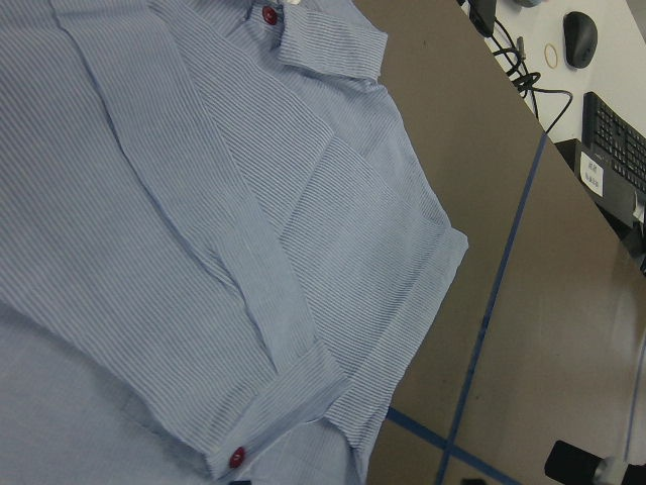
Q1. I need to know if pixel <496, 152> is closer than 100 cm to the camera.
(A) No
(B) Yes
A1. (B)

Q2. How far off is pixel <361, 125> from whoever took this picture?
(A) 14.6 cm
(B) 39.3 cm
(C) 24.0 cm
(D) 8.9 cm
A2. (B)

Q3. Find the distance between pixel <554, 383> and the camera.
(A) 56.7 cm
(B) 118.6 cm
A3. (A)

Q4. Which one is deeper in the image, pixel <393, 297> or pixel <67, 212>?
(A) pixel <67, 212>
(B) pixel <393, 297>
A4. (B)

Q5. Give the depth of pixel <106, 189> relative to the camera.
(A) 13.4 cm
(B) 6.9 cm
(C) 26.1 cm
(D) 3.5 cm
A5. (C)

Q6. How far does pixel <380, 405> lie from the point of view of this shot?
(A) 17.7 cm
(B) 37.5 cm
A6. (B)

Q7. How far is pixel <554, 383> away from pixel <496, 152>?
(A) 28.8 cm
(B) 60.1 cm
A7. (A)

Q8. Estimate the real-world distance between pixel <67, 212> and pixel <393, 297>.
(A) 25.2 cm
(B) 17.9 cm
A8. (A)

